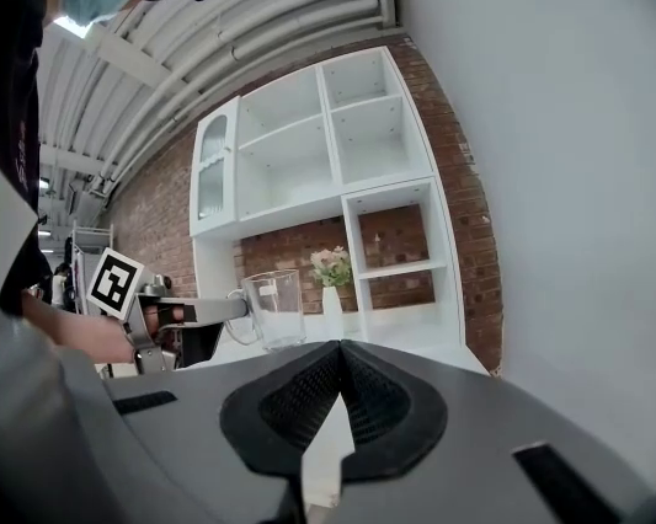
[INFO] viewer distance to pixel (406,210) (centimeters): 78.2
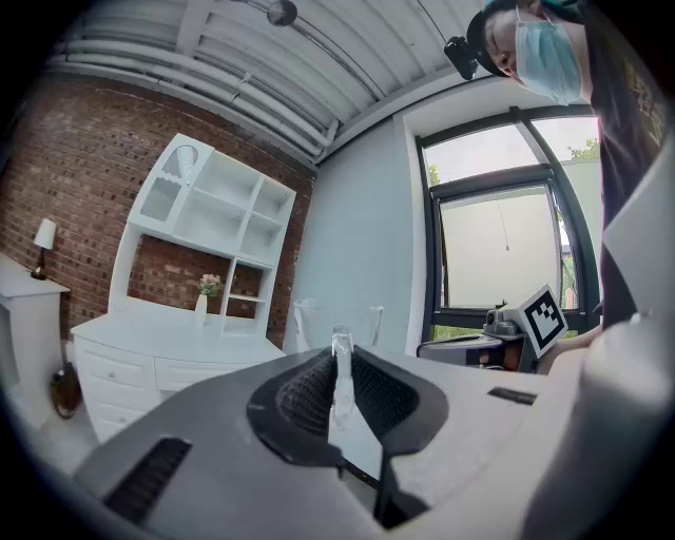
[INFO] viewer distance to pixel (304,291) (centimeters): 138.2
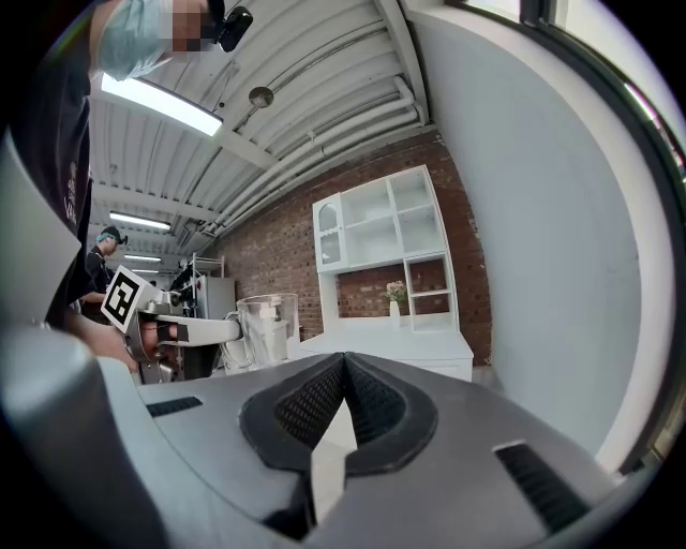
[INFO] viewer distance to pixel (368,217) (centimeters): 145.7
